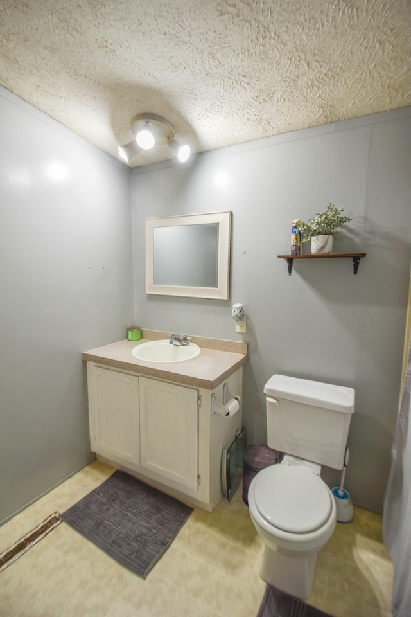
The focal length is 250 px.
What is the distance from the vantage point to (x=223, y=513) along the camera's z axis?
1.51 meters

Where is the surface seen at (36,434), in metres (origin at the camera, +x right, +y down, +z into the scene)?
(-1.04, 0.77, 1.53)

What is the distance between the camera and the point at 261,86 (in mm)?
1220

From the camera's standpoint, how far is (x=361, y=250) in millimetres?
1442

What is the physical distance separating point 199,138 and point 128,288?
1.26 metres

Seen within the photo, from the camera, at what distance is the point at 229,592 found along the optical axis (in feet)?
3.65

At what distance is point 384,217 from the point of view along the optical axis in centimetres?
139

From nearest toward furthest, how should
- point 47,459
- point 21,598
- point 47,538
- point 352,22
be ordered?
1. point 352,22
2. point 21,598
3. point 47,538
4. point 47,459

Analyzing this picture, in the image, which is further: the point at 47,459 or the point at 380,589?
the point at 47,459

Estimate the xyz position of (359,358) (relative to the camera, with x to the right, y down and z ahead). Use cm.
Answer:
(92, 30, 148)

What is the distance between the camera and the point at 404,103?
1.29 meters

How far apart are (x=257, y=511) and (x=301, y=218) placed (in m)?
1.59

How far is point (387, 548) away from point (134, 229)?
2639mm

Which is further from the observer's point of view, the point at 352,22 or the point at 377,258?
the point at 377,258

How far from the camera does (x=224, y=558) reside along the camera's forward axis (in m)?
1.25

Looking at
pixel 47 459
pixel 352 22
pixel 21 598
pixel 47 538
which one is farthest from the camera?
pixel 47 459

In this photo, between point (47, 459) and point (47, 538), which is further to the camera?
point (47, 459)

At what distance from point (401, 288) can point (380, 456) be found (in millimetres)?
987

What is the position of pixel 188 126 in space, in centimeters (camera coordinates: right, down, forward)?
(-11, -113, 155)

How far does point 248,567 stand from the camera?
4.00ft

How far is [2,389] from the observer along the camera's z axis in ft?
4.49

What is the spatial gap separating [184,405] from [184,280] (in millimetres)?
947

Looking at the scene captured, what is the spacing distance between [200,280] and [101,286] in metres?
0.76
